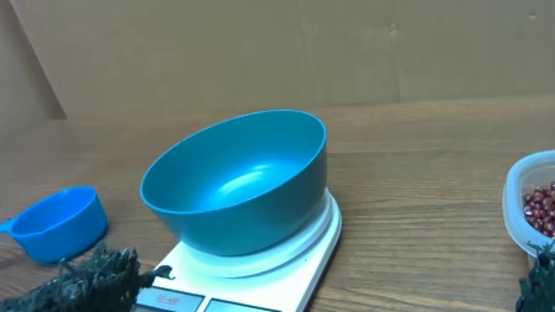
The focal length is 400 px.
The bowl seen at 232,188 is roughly 13.3 centimetres across.
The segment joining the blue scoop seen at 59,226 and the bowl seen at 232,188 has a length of 18.5 centimetres.
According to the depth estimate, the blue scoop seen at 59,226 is 41.4 centimetres from the camera.
